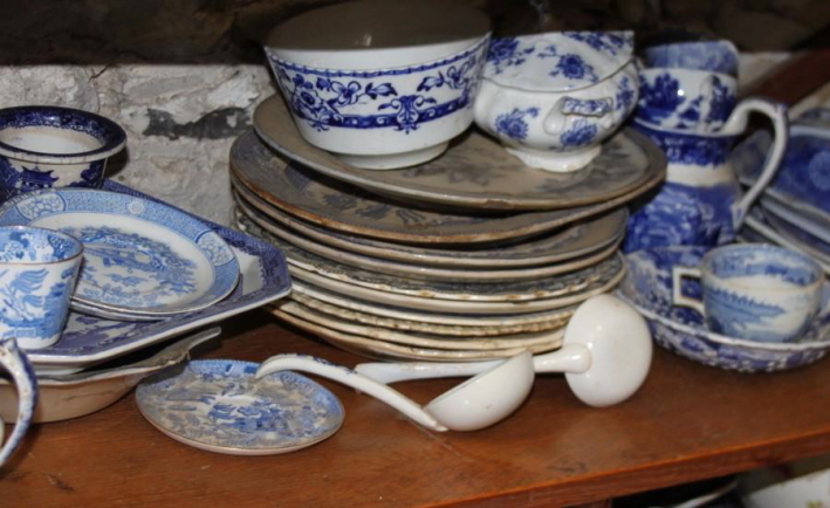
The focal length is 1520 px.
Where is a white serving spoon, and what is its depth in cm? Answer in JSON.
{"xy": [582, 356], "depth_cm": 94.9}
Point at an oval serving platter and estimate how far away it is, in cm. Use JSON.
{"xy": [389, 212], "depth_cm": 101.4}
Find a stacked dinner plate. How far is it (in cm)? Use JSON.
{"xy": [438, 240], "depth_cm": 93.0}
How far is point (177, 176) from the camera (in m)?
1.10
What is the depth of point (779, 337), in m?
1.00
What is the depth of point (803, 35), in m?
1.24
